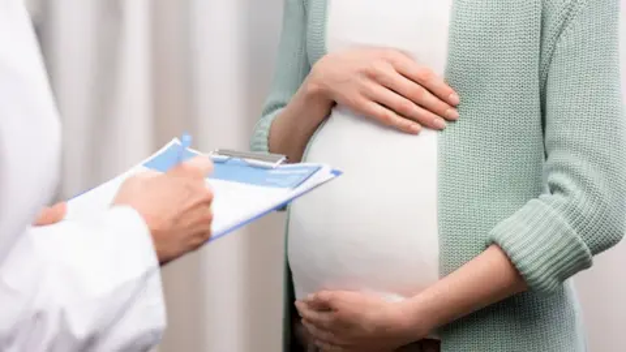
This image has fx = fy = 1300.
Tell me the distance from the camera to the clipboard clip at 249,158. 1.69 meters
